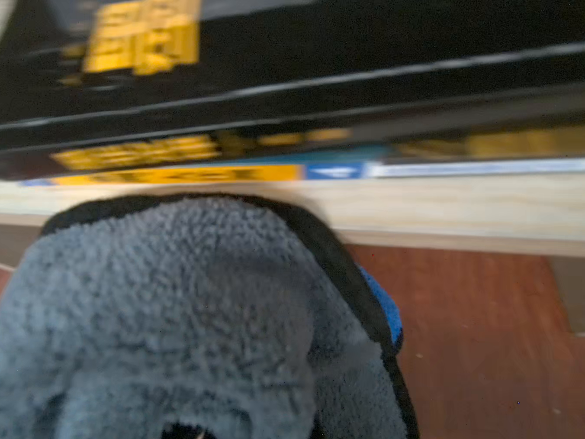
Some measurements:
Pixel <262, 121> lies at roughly 6.5 centimeters from the camera.
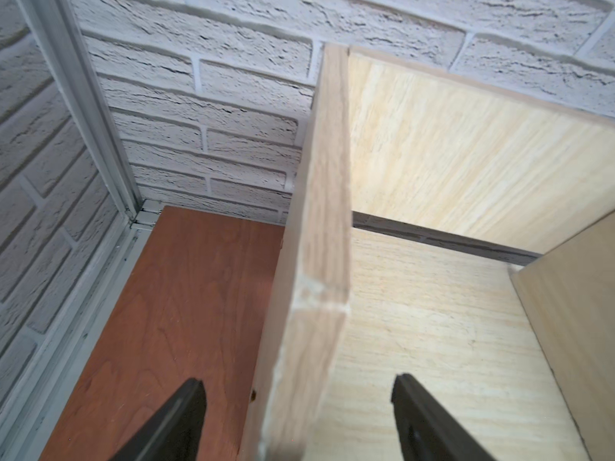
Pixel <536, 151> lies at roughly 15.1 centimeters from the camera.
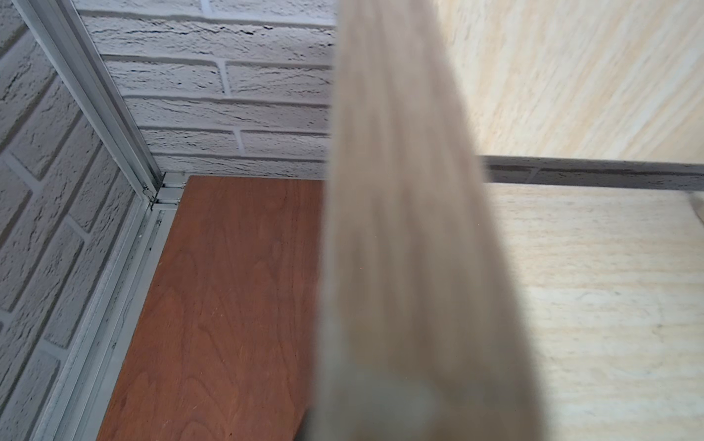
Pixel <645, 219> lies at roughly 15.3 centimeters from the camera.
